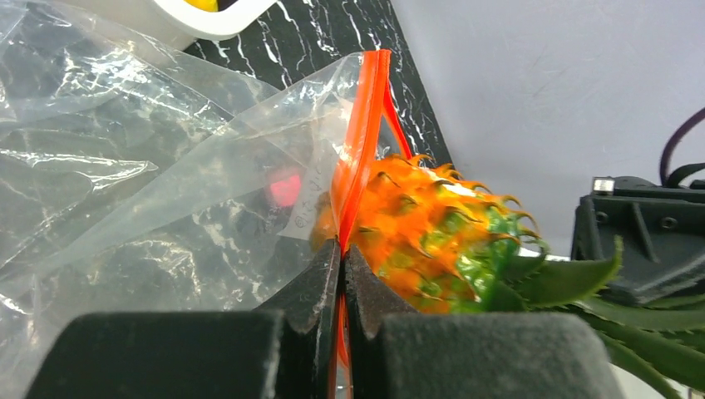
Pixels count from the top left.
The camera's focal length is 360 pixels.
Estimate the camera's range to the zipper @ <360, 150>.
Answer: 13.9cm
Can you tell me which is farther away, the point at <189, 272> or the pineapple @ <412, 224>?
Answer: the point at <189, 272>
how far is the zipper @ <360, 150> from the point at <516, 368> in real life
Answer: 11.4cm
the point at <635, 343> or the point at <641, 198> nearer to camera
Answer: the point at <635, 343>
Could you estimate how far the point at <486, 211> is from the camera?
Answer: 17.6cm
